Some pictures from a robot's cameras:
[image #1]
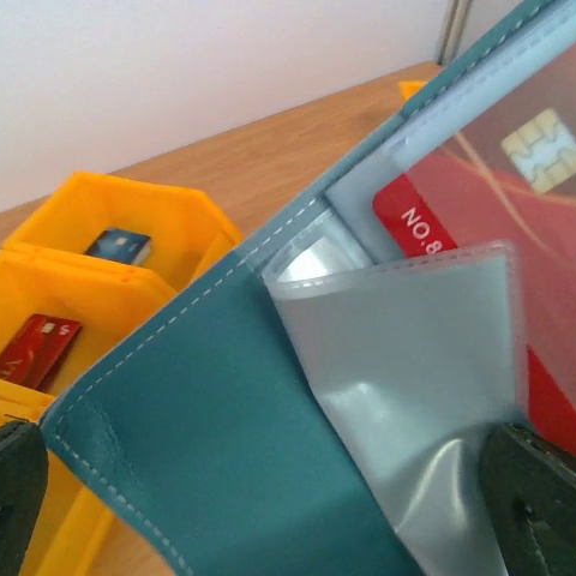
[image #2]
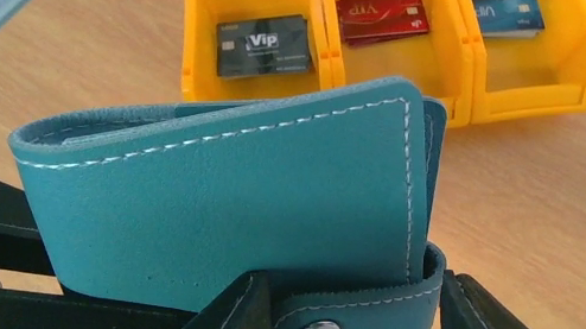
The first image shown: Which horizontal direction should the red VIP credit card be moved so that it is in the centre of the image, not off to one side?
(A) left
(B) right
B
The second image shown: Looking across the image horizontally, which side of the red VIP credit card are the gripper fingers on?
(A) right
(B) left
B
